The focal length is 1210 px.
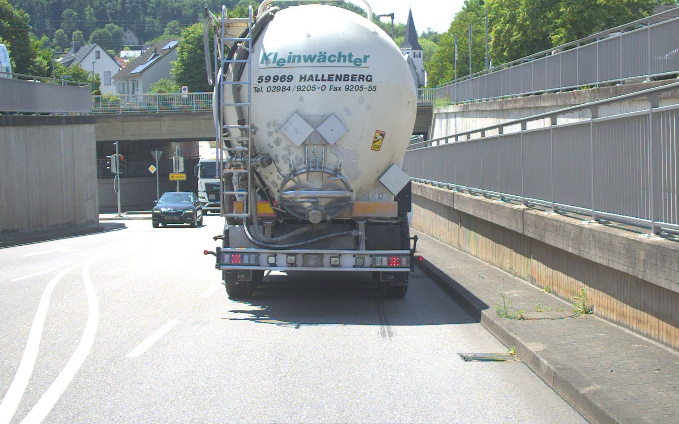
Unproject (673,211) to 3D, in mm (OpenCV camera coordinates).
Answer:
(2899, 32, 10464)

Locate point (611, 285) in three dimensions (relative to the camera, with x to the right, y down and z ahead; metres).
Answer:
(2.81, 0.79, 12.45)

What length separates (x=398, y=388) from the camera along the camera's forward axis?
9.26 meters

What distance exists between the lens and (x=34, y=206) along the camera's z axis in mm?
38561

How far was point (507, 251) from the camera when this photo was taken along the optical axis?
20530 mm

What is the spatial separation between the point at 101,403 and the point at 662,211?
5.21 meters

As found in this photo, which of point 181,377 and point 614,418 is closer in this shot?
point 614,418

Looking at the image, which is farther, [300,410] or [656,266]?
[656,266]

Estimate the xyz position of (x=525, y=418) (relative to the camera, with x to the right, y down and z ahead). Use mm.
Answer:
(1256, 1397, 8085)

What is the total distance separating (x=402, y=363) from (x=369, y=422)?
8.70 ft

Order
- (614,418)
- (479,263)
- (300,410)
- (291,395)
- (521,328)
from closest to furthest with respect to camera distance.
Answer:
(614,418) → (300,410) → (291,395) → (521,328) → (479,263)

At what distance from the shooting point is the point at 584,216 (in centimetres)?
1524

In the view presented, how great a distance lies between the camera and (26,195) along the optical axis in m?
37.6

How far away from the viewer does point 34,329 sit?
13.1 m

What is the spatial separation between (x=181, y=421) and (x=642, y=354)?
13.1ft

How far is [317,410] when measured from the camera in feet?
27.6

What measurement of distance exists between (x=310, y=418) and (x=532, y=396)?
5.95ft

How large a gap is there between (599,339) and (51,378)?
4845 millimetres

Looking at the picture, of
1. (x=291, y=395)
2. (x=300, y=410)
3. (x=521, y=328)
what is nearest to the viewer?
(x=300, y=410)

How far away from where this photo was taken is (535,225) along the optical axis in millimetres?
16853

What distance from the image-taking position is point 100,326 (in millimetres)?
13355

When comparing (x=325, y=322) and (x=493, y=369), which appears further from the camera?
(x=325, y=322)

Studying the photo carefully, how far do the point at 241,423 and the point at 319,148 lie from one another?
6453 millimetres
